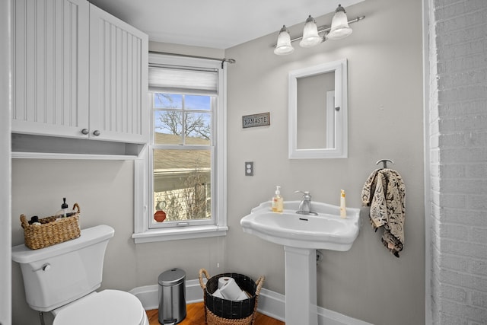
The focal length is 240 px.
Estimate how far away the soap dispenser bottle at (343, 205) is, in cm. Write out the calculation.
Endpoints: (342, 189), (343, 218)
Real size: about 19.6 cm
Apparent size = sqrt((343 - 342)^2 + (218 - 189)^2) = 29 px
Depth = focal length * real size / apparent size = 240 * 19.6 / 29 = 162.2 cm
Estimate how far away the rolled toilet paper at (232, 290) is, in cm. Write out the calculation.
Endpoints: (225, 283), (237, 300)
Real size: about 15.9 cm
Apparent size = sqrt((237 - 225)^2 + (300 - 283)^2) = 21 px
Depth = focal length * real size / apparent size = 240 * 15.9 / 21 = 181.7 cm
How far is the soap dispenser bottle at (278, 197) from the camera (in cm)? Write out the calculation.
Endpoints: (277, 185), (277, 212)
Real size: about 20.5 cm
Apparent size = 212 - 185 = 27 px
Depth = focal length * real size / apparent size = 240 * 20.5 / 27 = 182.2 cm
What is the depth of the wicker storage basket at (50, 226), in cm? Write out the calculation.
Endpoints: (20, 225), (80, 213)
Real size: about 35.2 cm
Apparent size = sqrt((80 - 20)^2 + (225 - 213)^2) = 61 px
Depth = focal length * real size / apparent size = 240 * 35.2 / 61 = 138.5 cm
